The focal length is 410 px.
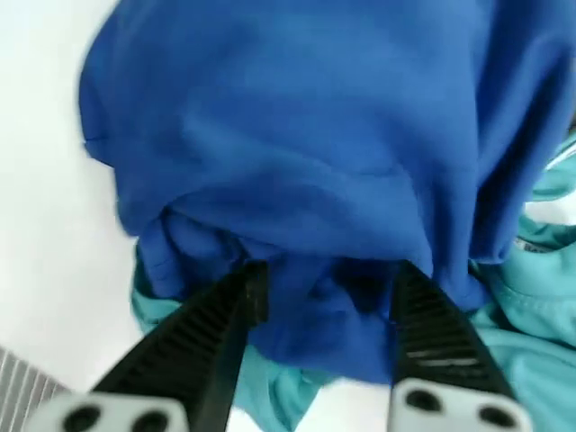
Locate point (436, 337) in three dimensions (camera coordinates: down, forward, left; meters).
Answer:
(0.028, 0.093, -0.034)

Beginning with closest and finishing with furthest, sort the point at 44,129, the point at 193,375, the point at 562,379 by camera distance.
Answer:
1. the point at 193,375
2. the point at 562,379
3. the point at 44,129

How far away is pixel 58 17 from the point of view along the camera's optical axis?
22.0 cm

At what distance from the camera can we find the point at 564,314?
0.498 ft

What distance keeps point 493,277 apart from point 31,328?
0.27 meters

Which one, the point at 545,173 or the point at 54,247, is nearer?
the point at 545,173

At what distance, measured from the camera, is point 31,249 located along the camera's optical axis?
0.25 metres

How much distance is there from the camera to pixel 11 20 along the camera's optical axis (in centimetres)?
22.8

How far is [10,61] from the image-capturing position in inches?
9.11

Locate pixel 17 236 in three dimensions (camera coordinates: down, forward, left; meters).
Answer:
(0.013, 0.249, 0.165)

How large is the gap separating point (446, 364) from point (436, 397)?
0.01m

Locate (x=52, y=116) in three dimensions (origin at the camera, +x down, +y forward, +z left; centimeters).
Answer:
(-5.6, 22.9, 13.2)

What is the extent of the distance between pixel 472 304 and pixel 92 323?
0.21m

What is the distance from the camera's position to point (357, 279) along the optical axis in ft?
0.49

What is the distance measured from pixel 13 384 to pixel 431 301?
278 millimetres

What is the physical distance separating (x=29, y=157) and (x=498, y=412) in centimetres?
25.8

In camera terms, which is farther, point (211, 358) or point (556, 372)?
point (556, 372)

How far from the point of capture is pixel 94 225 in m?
0.23

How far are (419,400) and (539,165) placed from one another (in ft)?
0.30

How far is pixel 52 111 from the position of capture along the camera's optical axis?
22.9 cm

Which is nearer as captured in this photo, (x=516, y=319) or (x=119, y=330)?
(x=516, y=319)

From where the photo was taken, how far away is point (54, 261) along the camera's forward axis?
24.4 cm

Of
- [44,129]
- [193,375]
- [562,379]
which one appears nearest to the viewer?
[193,375]
